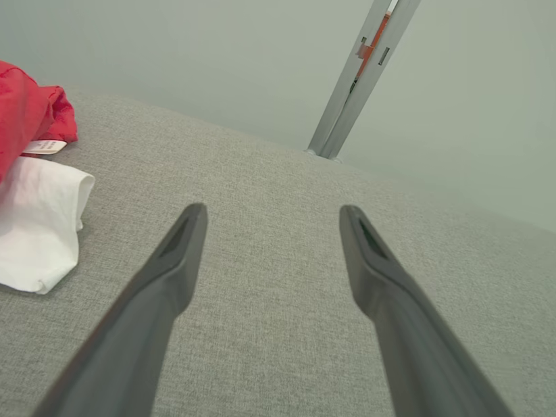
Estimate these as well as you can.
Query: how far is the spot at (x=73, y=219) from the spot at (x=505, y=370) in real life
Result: I get 33.6 cm.
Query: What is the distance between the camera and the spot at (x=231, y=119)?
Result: Somewhere near 72.8 cm.
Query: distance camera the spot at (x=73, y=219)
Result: The spot at (x=73, y=219) sits about 19.5 cm away.
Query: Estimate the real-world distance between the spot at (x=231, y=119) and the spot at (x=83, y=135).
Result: ~44.7 cm
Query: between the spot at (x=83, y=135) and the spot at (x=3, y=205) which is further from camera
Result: The spot at (x=83, y=135) is further away.
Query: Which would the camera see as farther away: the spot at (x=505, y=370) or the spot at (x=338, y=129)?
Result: I think the spot at (x=338, y=129).
